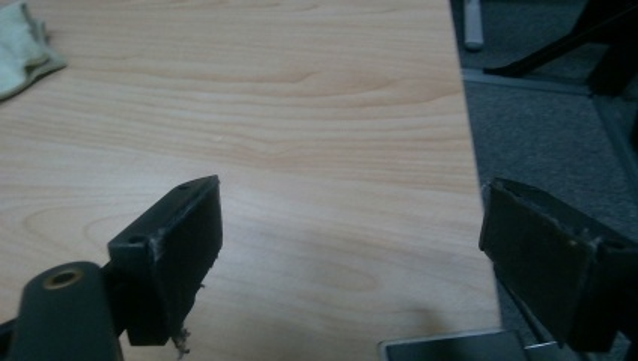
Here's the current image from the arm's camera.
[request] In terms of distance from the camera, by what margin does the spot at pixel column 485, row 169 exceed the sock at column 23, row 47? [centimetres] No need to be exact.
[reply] 80 cm
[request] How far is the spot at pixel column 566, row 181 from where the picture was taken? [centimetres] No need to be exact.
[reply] 97 cm
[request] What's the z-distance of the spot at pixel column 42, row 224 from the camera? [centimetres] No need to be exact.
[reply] 14 cm
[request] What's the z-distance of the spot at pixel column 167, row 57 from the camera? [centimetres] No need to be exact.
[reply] 23 cm
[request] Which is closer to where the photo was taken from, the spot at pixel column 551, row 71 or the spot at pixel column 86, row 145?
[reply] The spot at pixel column 86, row 145
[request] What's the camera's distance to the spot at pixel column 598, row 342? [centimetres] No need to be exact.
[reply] 7 cm
